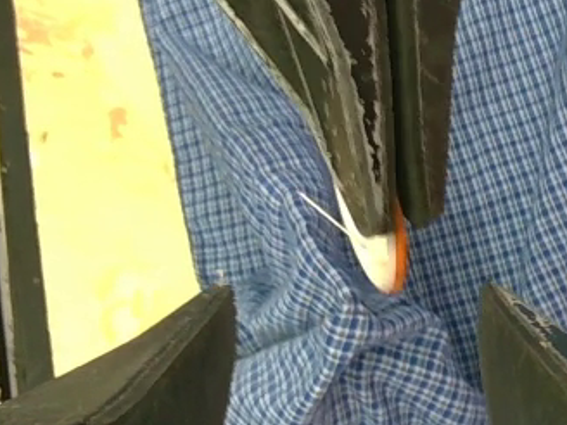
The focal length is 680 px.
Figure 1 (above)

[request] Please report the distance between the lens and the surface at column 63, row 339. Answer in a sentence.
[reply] The surface at column 63, row 339 sits about 449 mm away.
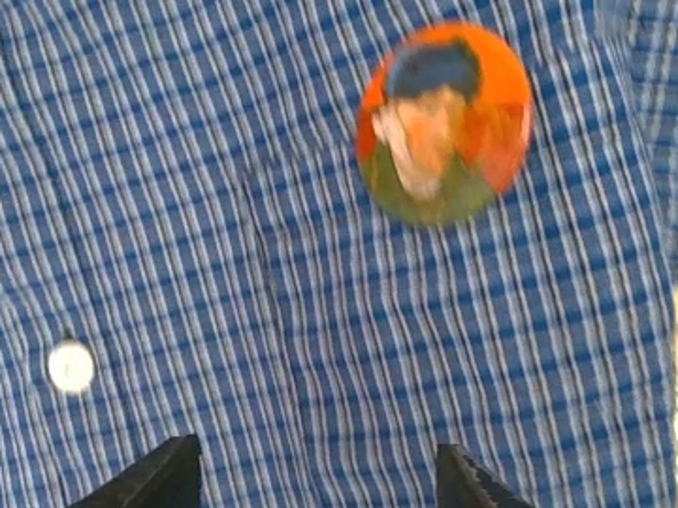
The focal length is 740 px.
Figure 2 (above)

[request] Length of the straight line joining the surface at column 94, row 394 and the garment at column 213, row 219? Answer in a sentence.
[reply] I get 60 mm.
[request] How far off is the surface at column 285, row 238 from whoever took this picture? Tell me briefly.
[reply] Estimated at 191 mm.
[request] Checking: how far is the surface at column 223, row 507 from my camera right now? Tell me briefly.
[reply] Around 197 mm.
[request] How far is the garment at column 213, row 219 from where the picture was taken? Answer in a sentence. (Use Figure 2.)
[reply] The camera is 196 mm from the garment at column 213, row 219.
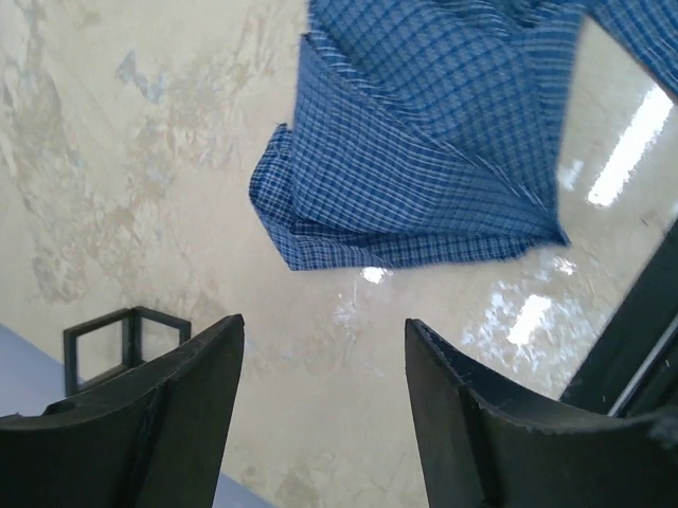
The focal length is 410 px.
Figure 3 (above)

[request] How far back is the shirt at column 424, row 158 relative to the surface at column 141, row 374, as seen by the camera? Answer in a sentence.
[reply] It's 154 mm farther away.
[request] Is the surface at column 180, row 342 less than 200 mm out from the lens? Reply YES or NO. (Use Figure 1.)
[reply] YES.
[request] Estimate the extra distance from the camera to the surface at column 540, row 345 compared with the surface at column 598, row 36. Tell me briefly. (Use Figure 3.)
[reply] Roughly 47 mm farther from the camera.
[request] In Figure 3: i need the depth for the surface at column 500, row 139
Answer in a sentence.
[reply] The surface at column 500, row 139 sits about 239 mm away.
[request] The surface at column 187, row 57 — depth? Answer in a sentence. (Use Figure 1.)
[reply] It's about 399 mm away.
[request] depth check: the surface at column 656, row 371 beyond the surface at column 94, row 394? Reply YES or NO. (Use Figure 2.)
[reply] NO.
